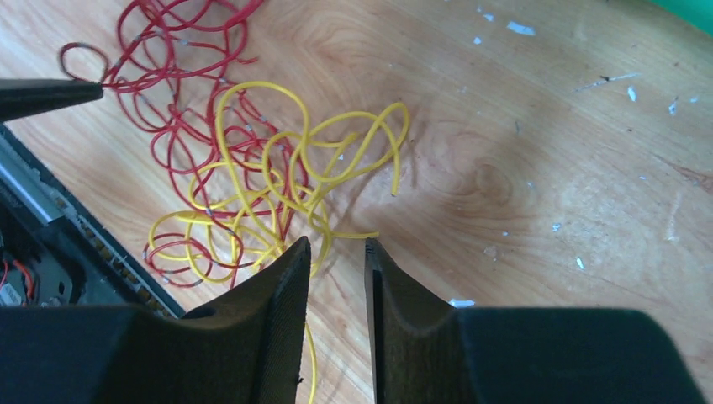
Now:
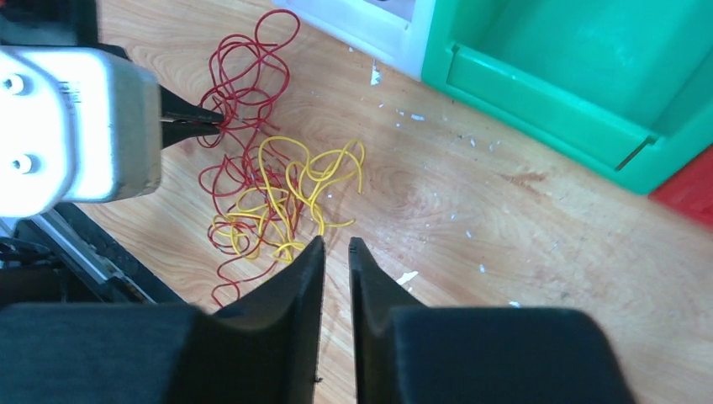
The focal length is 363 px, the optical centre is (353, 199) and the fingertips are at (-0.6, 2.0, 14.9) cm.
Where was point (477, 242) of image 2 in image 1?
[594, 280]
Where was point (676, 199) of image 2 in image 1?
out of view
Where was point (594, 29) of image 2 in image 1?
out of view
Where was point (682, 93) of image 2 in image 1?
out of view
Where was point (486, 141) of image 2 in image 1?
[665, 94]
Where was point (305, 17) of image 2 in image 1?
out of view
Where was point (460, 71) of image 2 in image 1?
out of view
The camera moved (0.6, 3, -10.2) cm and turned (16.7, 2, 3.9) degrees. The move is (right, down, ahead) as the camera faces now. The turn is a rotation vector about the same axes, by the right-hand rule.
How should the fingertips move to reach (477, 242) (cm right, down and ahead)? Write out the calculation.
Match in image 1: (594, 280)
Lens distortion: small
Without the rotation = (594, 280) rotated by (-16.7, -2, -3.9) degrees = (610, 380)
Disparity in y = 380 − 242 = 138 px
Pixels from centre = 380 − 199 = 181 px
Depth = (focal length × move down − pixels from centre × move ahead) / disparity = (363 × 3 − 181 × (-10.2)) / 138 = (1089 − (-1846.2)) / 138 = 2935.2 / 138 = 21.3 cm
Right of the camera = (x − centre x) × depth / focal length = (477 − 353) × 21.3 / 363 = 7.3 cm
Down from the camera = (y − centre y) × depth / focal length = (242 − 199) × 21.3 / 363 = 2.5 cm
Offset = (right, down, depth) − fingertips = (7.3, 2.5, 21.3) − (-0.6, 2.0, 14.9) = (7.9, 0.5, 6.4) cm
Between the fingers? no
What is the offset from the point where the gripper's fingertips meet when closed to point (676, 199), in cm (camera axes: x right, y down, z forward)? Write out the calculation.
Match in image 1: out of view, so can't triangulate
Depth by eye ≈ 14.9 cm
Right of the camera ≈ 13.5 cm
Down from the camera ≈ 0.0 cm
Offset = (right, down, depth) − fingertips = (13.5, 0.0, 14.9) − (-0.6, 2.0, 14.9) = (14.1, -2.0, 0.0) cm
Between the fingers? no
